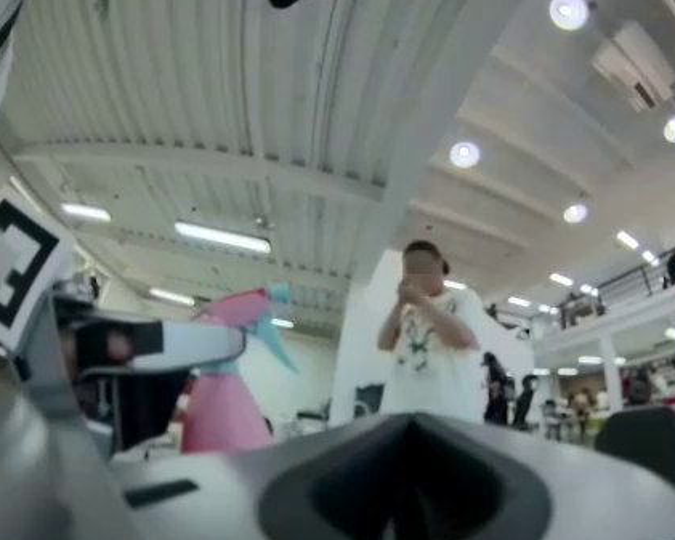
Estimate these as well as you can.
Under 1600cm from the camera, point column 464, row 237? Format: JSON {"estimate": true}
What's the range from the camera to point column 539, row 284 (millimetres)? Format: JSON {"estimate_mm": 5649}
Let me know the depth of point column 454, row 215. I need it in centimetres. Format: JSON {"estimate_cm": 622.4}
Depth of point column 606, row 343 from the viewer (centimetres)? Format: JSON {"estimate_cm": 309.5}
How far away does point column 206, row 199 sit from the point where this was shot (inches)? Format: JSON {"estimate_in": 109.9}
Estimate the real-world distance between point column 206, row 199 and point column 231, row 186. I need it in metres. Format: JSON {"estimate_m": 0.492}
